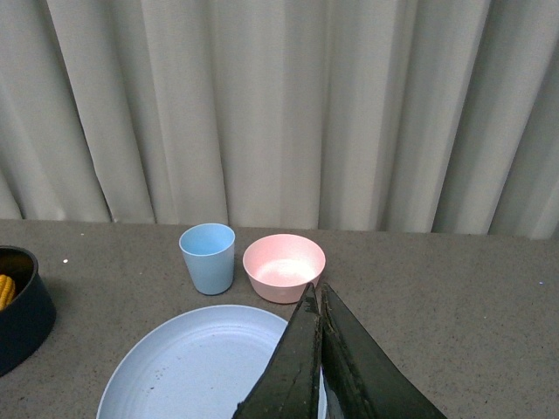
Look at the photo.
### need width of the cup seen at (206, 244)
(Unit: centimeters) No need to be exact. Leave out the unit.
7

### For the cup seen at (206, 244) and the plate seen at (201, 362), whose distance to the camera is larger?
cup

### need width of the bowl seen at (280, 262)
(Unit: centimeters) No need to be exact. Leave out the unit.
12

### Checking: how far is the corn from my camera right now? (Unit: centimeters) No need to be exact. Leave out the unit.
48

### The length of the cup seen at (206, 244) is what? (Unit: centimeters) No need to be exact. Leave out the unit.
10

